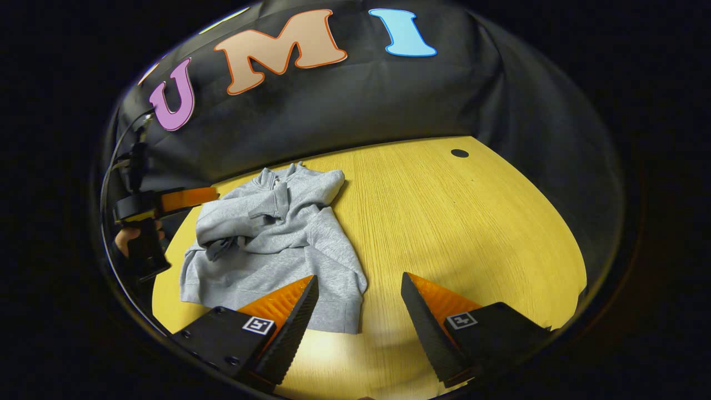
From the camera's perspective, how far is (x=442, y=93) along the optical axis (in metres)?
0.42

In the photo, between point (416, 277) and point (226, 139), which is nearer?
point (416, 277)

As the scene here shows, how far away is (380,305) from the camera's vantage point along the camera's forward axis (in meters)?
0.20

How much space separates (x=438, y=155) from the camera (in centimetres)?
46.2

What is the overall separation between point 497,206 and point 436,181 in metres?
0.15

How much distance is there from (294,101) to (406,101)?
1.112ft

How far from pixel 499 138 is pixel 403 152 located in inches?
18.47

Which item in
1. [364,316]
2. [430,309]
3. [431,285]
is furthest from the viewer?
[364,316]

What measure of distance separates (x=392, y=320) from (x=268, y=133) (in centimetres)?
62.9

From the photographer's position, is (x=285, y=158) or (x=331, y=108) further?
(x=285, y=158)

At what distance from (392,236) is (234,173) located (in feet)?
2.15

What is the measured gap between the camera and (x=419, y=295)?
0.336ft

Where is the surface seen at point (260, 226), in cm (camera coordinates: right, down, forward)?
(-17.9, 4.8, 30.0)

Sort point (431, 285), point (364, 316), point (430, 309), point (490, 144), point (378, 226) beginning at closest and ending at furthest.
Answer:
point (430, 309) < point (431, 285) < point (364, 316) < point (378, 226) < point (490, 144)

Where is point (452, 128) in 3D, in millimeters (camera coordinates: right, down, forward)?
(342, -304, 514)

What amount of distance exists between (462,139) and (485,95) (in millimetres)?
243

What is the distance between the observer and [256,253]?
29.0cm

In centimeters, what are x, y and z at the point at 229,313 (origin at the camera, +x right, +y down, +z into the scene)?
(-7.1, 6.9, 6.3)

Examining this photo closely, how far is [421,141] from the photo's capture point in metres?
0.54

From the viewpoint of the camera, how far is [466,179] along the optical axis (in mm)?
358

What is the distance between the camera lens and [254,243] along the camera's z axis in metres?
0.28

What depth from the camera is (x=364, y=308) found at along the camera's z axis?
0.658 ft

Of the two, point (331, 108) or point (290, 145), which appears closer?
point (331, 108)
